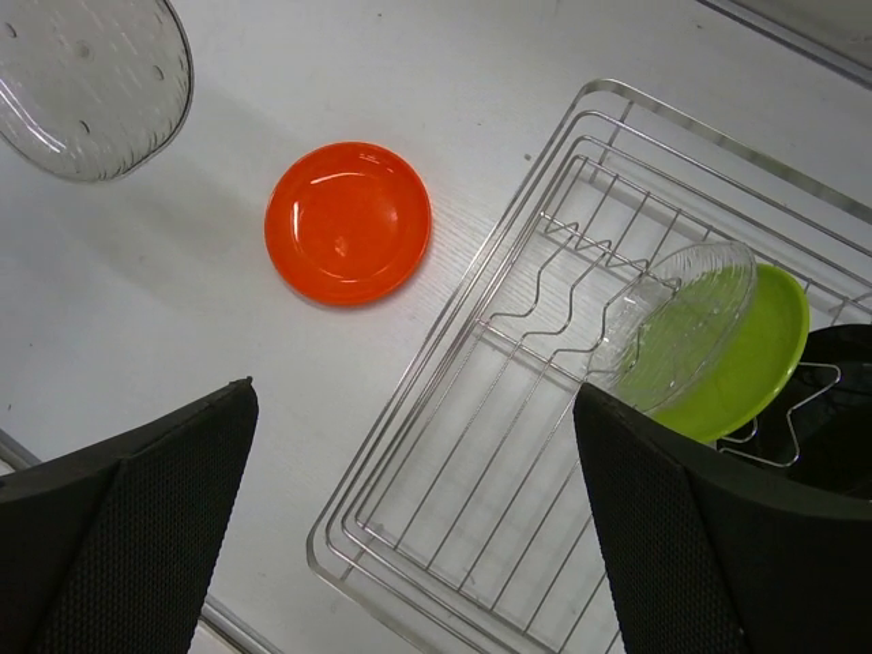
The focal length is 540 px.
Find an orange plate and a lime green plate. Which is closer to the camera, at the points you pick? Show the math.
Orange plate: pixel (346, 228), depth ≈ 48.6 cm
Lime green plate: pixel (755, 367), depth ≈ 33.0 cm
Depths: 33.0 < 48.6
Closer to the camera: lime green plate
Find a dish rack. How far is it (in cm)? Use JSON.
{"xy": [455, 525], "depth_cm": 44.9}
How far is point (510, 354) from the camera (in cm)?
46.4
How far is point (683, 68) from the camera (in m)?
0.485
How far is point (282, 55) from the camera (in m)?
0.521
